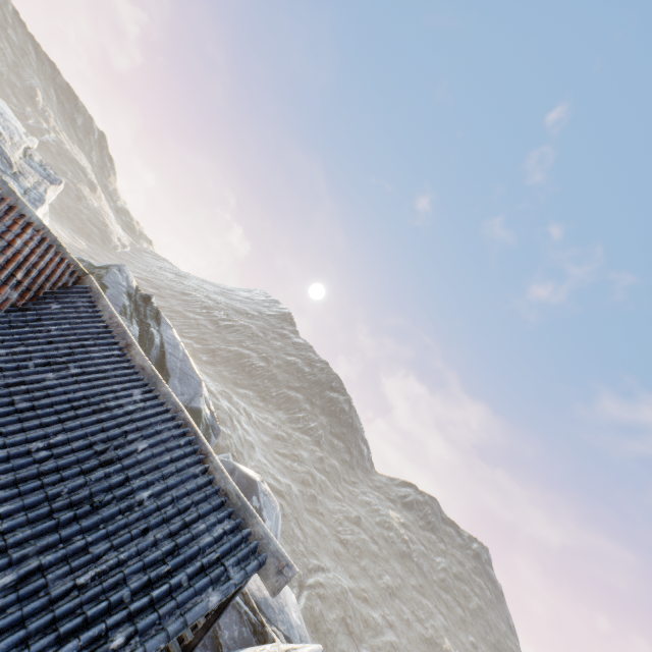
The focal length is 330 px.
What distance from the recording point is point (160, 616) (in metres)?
3.37

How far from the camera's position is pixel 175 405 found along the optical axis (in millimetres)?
5672

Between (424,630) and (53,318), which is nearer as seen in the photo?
(53,318)

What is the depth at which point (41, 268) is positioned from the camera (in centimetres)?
670

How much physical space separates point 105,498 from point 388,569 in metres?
71.4

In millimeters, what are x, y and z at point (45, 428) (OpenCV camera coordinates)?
(-3888, 1418, 4516)

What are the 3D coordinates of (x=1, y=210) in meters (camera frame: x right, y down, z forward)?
(-5.93, -2.11, 5.96)

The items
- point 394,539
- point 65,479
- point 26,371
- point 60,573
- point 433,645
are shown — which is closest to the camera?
point 60,573

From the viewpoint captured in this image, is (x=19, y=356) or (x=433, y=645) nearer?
(x=19, y=356)

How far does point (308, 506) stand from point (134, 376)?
57.8 m

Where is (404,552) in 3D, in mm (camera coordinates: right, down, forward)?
(17316, 49715, 71500)

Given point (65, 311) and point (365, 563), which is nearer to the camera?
point (65, 311)

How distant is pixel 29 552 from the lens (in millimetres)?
3357

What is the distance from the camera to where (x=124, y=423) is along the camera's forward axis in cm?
504

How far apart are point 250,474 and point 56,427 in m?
23.4

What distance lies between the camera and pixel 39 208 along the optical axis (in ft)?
57.2

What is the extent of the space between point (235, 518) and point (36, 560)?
2.13 metres

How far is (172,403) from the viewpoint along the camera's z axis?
5.70 metres

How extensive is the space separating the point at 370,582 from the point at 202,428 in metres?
46.2

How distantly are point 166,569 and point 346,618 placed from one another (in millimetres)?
46341

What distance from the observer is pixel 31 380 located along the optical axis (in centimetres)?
499

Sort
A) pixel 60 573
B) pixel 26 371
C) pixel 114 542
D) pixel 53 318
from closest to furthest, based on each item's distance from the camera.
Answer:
pixel 60 573, pixel 114 542, pixel 26 371, pixel 53 318

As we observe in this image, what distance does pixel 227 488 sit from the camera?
191 inches
